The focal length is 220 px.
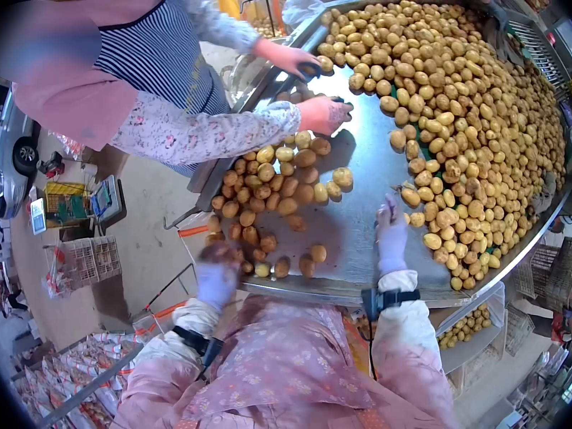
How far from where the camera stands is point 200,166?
1.697ft

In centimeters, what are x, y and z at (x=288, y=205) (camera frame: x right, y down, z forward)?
(0.7, -2.2, 53.6)

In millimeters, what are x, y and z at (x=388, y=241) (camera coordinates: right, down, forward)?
(207, 54, 409)

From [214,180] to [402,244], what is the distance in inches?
18.49

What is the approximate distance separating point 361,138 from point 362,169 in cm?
8.1

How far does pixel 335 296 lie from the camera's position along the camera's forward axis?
49.0 centimetres

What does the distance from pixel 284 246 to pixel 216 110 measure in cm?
40.7

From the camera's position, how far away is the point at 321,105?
0.380m

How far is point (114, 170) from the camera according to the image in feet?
4.309

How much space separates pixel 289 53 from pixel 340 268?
0.537 m

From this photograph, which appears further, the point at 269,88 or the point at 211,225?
the point at 211,225

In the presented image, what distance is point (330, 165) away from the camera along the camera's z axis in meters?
0.543

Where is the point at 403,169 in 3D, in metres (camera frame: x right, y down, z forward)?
(0.308, -0.117, 0.514)

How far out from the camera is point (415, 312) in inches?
12.35

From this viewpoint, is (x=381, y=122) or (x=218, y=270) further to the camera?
(x=381, y=122)

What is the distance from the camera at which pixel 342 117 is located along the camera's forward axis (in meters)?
0.406

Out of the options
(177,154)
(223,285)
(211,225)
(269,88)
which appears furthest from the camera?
(211,225)

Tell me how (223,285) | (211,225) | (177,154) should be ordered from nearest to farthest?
(177,154), (223,285), (211,225)

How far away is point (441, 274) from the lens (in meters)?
0.498

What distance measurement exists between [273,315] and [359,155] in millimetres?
518

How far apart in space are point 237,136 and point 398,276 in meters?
0.378

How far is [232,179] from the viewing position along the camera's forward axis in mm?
521

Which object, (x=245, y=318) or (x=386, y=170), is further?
(x=245, y=318)
